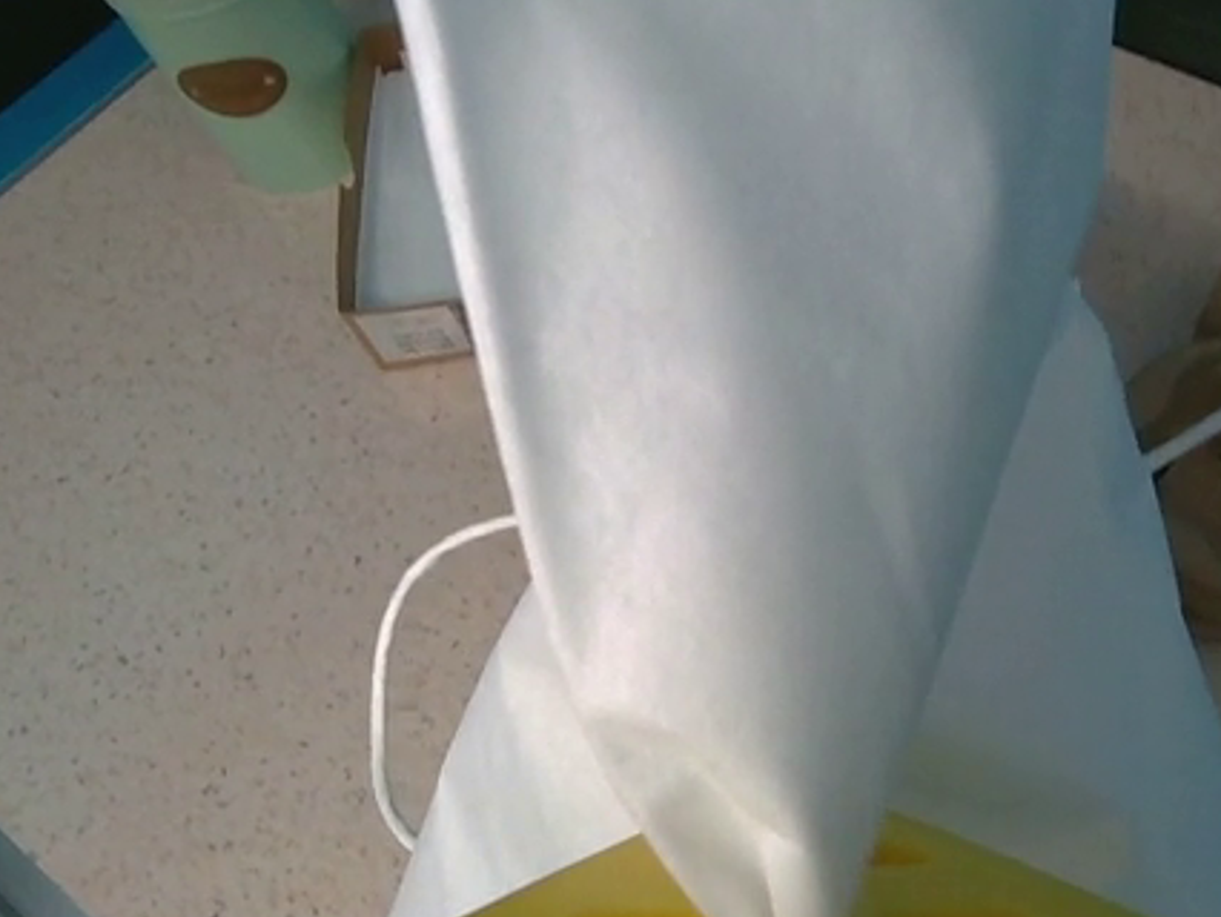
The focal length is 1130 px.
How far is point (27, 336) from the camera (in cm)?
65.6
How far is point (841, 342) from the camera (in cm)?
6.1
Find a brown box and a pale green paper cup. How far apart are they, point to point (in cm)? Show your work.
Brown box: at (422, 333), depth ≈ 59.8 cm
Pale green paper cup: at (250, 35), depth ≈ 59.8 cm
Offset across the image ≈ 18.6 cm
Depth offset = 59.8 - 59.8 = 0.0 cm
Distance = sqrt(offset across the image^2 + depth offset^2) = sqrt(18.6^2 + 0.0^2) = 18.6 cm
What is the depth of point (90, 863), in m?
0.506
